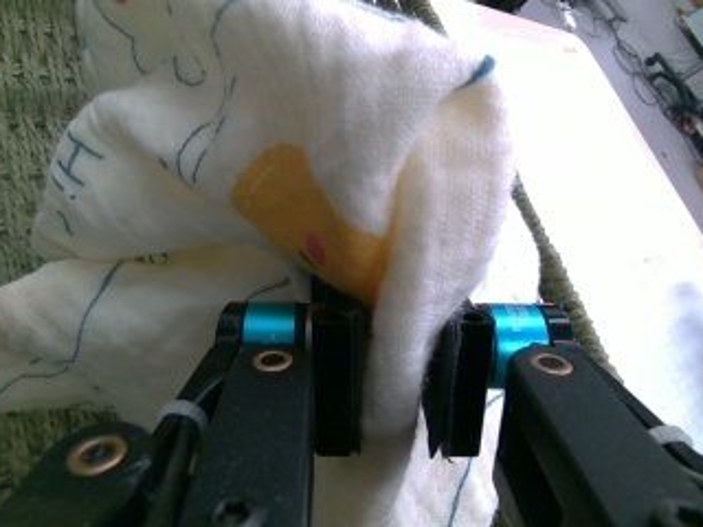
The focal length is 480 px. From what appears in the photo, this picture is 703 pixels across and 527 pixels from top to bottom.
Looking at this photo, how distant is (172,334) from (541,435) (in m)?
0.072

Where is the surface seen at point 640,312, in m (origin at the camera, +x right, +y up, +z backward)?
(0.269, -0.046, -0.451)

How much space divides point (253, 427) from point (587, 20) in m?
3.489

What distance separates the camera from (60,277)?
0.098 m

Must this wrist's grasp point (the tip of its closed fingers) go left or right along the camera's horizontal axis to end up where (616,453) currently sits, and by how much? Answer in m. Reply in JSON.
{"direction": "right", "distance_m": 0.024}

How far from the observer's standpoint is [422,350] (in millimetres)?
82

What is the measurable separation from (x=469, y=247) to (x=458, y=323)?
0.013m

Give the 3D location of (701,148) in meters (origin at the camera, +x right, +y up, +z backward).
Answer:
(2.174, 0.717, -3.010)

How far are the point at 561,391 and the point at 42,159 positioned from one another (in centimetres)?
22.0

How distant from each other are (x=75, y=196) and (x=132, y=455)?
62 mm

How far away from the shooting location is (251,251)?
0.101 metres

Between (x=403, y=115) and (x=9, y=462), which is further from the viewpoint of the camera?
(x=9, y=462)

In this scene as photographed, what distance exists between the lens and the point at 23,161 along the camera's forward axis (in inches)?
7.70

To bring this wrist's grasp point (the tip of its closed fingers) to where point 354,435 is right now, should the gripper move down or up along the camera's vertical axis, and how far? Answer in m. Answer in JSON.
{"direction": "down", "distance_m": 0.023}

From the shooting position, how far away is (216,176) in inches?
3.47

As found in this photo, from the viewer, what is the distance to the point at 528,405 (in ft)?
0.217

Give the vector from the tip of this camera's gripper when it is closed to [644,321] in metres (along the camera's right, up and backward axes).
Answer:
(0.265, -0.046, -0.333)

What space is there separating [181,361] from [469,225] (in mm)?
67

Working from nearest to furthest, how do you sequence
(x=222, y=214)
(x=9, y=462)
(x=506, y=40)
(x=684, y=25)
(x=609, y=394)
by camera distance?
1. (x=609, y=394)
2. (x=222, y=214)
3. (x=9, y=462)
4. (x=506, y=40)
5. (x=684, y=25)

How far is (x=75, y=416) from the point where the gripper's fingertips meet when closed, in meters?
0.130

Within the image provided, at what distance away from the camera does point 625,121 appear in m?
0.647

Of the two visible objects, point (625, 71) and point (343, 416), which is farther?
point (625, 71)

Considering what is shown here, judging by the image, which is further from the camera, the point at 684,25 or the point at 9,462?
the point at 684,25

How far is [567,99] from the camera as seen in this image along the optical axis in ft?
1.874

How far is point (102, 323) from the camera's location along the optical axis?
0.097 m

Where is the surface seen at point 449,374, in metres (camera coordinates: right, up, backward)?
(0.017, -0.019, -0.082)

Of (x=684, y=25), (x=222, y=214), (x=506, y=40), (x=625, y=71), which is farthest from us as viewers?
(x=684, y=25)
